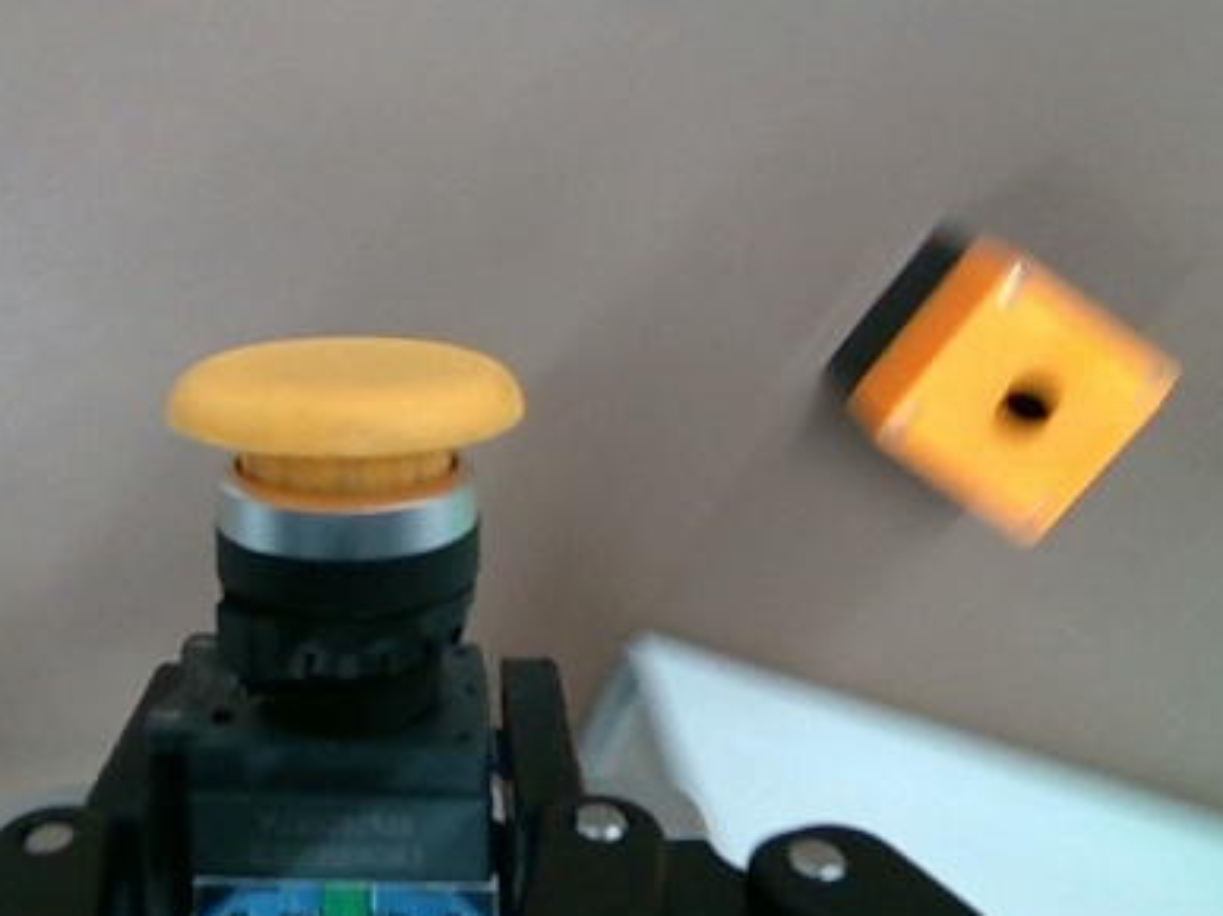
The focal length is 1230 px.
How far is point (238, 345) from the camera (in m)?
0.48
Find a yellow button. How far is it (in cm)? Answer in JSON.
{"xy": [317, 415], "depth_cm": 13.2}
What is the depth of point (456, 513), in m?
0.14
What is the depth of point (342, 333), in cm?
48.2
